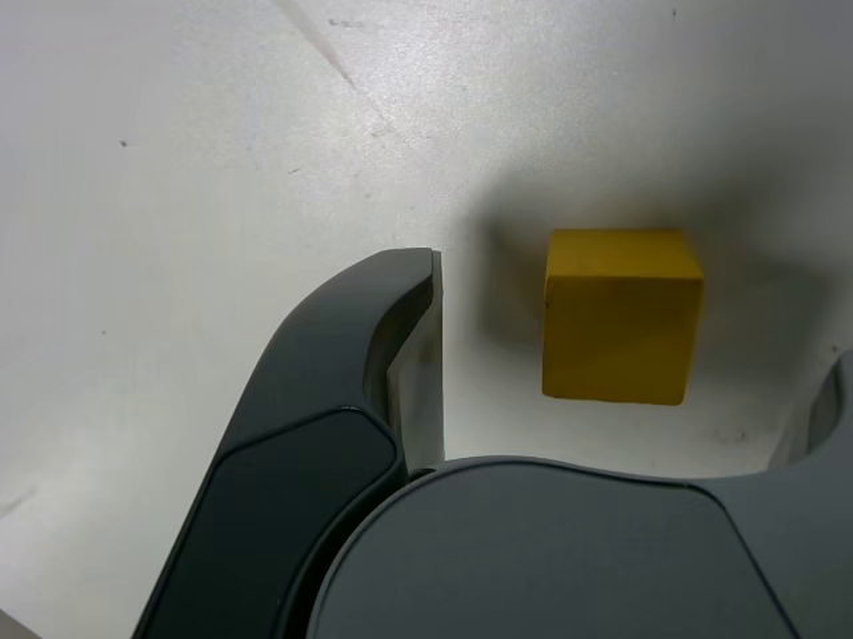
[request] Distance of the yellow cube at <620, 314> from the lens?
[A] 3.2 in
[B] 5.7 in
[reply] [B] 5.7 in
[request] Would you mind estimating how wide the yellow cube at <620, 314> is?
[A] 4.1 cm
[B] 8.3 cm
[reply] [A] 4.1 cm
